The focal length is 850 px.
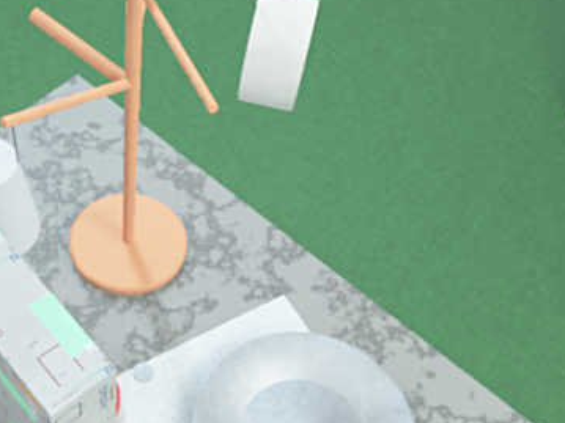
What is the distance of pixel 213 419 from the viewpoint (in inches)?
33.93

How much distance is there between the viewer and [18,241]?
30.25 inches

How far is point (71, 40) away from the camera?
76.3 cm

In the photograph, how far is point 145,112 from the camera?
210.0cm

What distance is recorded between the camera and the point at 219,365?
89.2 cm

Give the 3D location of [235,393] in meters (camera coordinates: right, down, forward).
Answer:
(-0.049, 0.191, 0.887)

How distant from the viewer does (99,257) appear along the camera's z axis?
95.1 centimetres

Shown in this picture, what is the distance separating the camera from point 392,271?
194.5cm

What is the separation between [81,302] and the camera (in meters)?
0.929

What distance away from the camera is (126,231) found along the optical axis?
948mm
